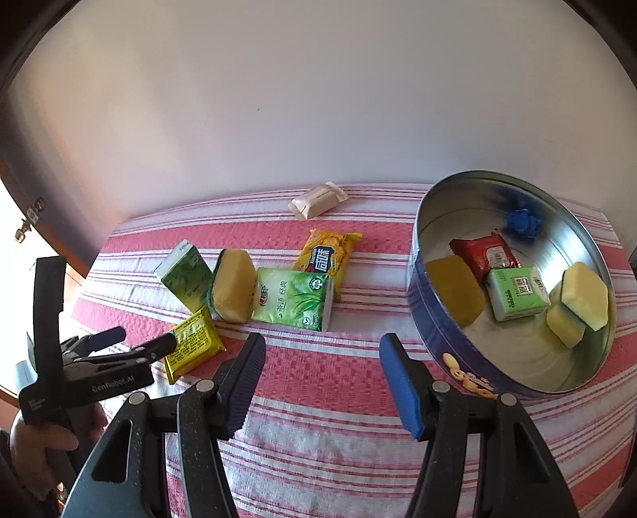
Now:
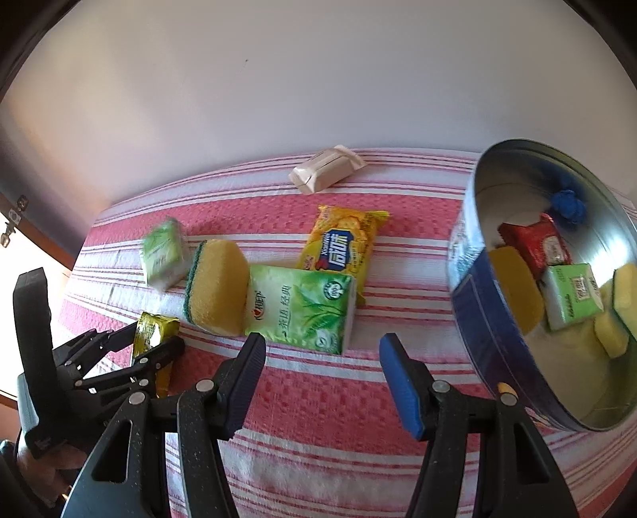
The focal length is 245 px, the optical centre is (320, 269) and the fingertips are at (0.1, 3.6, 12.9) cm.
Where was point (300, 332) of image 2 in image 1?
[292, 314]
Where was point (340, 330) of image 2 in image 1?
[320, 311]
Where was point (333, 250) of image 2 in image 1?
[318, 260]
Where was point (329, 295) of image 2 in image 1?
[313, 287]
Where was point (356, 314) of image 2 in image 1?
[334, 306]
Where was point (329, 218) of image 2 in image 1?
[317, 237]
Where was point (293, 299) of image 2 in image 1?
[288, 290]
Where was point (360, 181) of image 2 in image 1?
[343, 211]
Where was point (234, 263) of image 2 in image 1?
[246, 266]
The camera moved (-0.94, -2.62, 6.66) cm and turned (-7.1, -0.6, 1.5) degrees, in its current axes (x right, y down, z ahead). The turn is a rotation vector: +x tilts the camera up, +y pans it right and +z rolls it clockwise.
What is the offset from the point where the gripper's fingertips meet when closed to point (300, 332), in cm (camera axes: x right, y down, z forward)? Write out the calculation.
Match in image 1: (292, 314)
Lens distortion: small
Without the rotation = (292, 314) rotated by (7.1, 0.6, -1.5) degrees = (296, 284)
Shift in y = 284 - 332 = -48 px
Pixels from centre = 284 - 269 = 15 px
Depth = (focal length × move down - pixels from centre × move ahead) / shift = (245 × (-2.62) - 15 × 6.66) / (-48) = (-641.9 - 99.9) / (-48) = -741.8 / (-48) = 15.5 cm
Right of the camera = (x - centre x) × depth / focal length = (300 - 320) × 15.5 / 245 = -1.3 cm
Down from the camera = (y - centre y) × depth / focal length = (332 - 269) × 15.5 / 245 = 4.0 cm
Offset = (right, down, depth) - fingertips = (-1.3, 4.0, 15.5) - (0.1, 3.6, 12.9) = (-1.4, 0.4, 2.6) cm
Between the fingers? no
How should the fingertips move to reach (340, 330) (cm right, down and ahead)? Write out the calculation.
Match in image 1: (320, 311)
Lens distortion: small
Without the rotation = (320, 311) rotated by (7.1, 0.6, -1.5) degrees = (323, 280)
Shift in y = 280 - 330 = -50 px
Pixels from centre = 280 - 269 = 11 px
Depth = (focal length × move down - pixels from centre × move ahead) / shift = (245 × (-2.62) - 11 × 6.66) / (-50) = (-641.9 - 73.26) / (-50) = -715.16 / (-50) = 14.3 cm
Right of the camera = (x - centre x) × depth / focal length = (340 - 320) × 14.3 / 245 = 1.2 cm
Down from the camera = (y - centre y) × depth / focal length = (330 - 269) × 14.3 / 245 = 3.6 cm
Offset = (right, down, depth) - fingertips = (1.2, 3.6, 14.3) - (0.1, 3.6, 12.9) = (1.1, 0.0, 1.4) cm
Between the fingers? maybe
